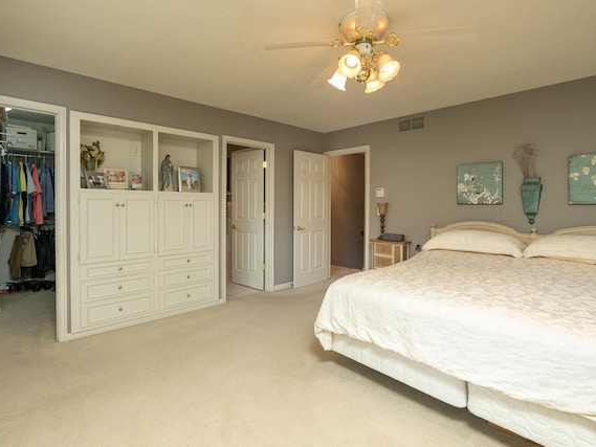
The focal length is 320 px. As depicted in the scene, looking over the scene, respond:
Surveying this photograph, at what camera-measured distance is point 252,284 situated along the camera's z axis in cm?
480

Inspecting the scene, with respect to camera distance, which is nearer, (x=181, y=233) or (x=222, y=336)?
(x=222, y=336)

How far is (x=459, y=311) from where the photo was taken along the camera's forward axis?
5.63 feet

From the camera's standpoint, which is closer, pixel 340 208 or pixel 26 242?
pixel 26 242

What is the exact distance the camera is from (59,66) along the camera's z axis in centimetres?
273

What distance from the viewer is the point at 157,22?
212 centimetres

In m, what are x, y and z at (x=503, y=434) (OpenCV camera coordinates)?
(1.10, 1.13, 1.73)

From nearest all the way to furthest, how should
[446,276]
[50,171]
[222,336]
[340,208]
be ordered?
[446,276], [222,336], [50,171], [340,208]

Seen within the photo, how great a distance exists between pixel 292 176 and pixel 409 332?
3.38 metres

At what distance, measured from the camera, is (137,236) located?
10.7ft

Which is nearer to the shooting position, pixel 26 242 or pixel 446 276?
pixel 446 276

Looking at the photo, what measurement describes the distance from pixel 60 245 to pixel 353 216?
4947 millimetres

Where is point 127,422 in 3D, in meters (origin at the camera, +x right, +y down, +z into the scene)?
(-0.97, 1.13, 1.76)

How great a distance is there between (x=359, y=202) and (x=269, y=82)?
3763 mm

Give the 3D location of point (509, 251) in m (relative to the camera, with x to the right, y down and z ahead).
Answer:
(2.10, 0.28, 3.20)

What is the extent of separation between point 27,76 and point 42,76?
0.11 m

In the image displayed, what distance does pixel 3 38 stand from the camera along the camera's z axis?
2270 millimetres

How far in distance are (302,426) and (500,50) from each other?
3.05 m

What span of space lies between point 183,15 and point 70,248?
225 cm

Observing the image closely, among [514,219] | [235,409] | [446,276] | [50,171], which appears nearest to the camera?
[235,409]

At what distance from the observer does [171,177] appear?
360 centimetres

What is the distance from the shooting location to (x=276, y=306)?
392 centimetres

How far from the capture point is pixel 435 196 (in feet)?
13.7
